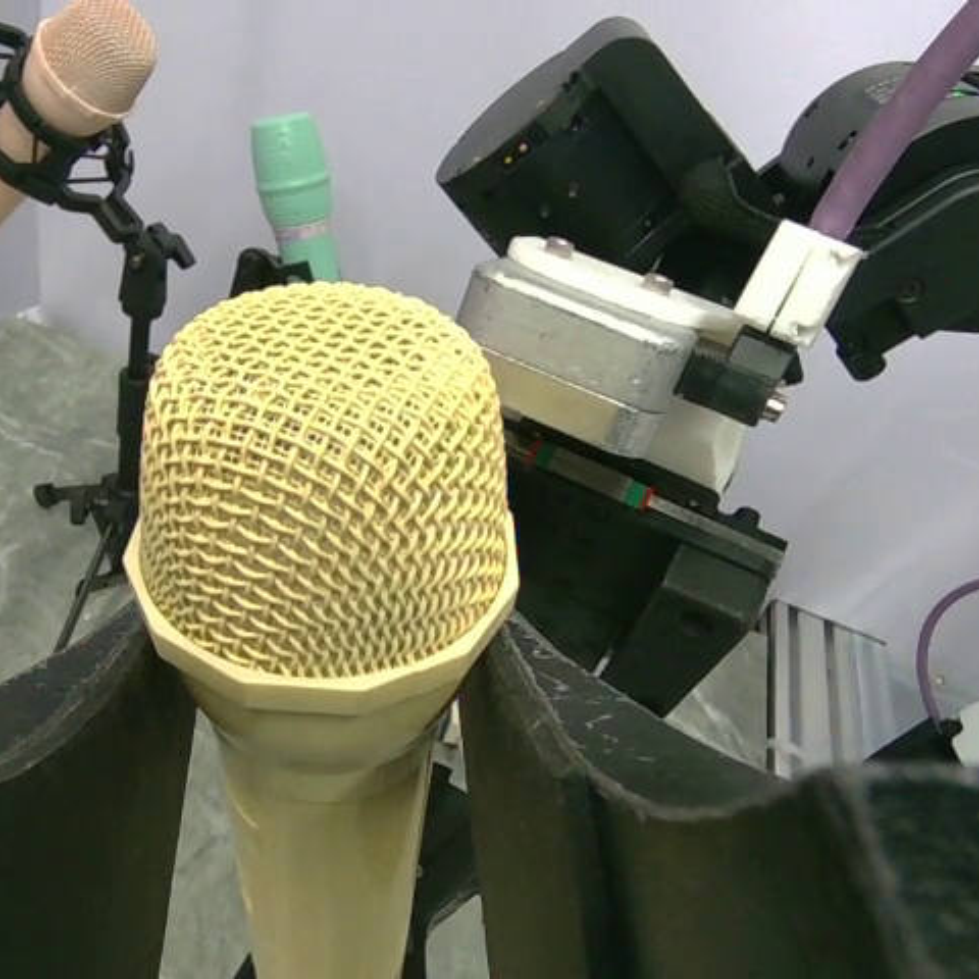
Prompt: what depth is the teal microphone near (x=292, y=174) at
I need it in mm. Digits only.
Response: 514

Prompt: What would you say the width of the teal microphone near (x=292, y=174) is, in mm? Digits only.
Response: 41

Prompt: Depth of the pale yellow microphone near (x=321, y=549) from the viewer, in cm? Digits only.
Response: 9.0

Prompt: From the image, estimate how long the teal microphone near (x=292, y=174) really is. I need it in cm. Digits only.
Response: 8.3

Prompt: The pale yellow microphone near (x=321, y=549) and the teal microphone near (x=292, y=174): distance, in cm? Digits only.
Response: 46.7

